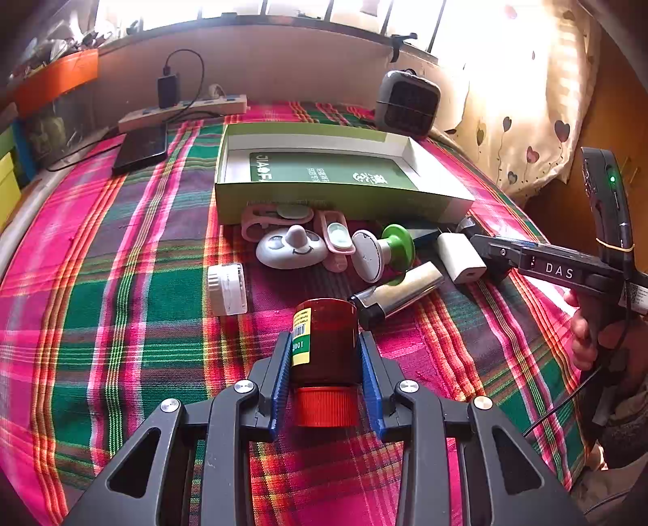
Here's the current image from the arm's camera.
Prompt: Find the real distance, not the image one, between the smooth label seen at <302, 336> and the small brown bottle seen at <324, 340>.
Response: Around 10mm

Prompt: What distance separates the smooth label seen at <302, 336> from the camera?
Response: Around 102mm

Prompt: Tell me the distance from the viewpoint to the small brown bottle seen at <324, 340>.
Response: Around 99mm

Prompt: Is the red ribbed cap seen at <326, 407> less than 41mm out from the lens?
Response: Nope

